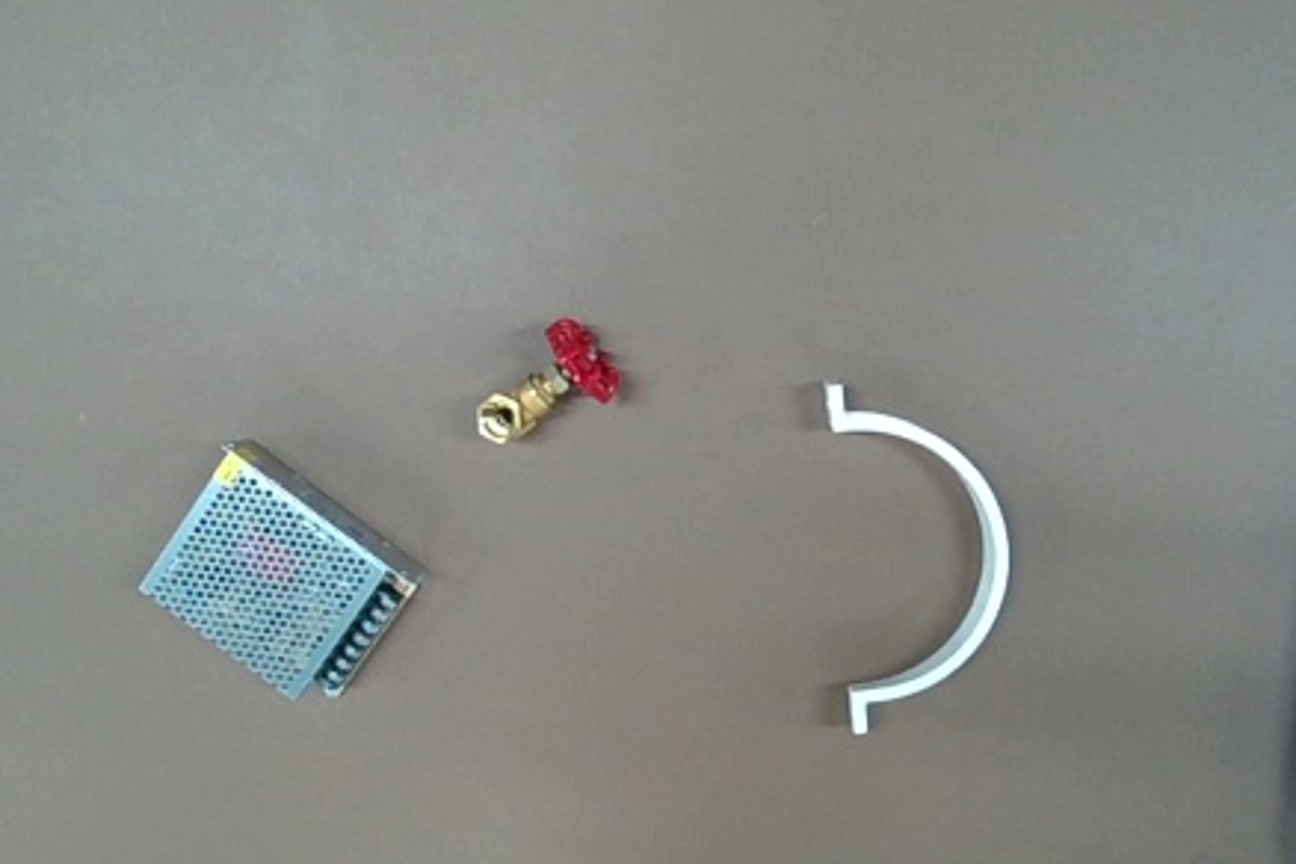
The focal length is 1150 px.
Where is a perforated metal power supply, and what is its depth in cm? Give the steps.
Position in the image: (273, 572)
Opposite edges: (190, 511), (375, 643)
Size in pixels = √((375 − 190)² + (643 − 511)²) = 227 px
Real size ≈ 12.7 cm
Depth = focal length × real size ÷ size in pixels = 1150 × 12.7 ÷ 227 = 64.3 cm
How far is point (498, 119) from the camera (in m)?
0.626
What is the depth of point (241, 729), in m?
0.697
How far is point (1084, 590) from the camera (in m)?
0.652
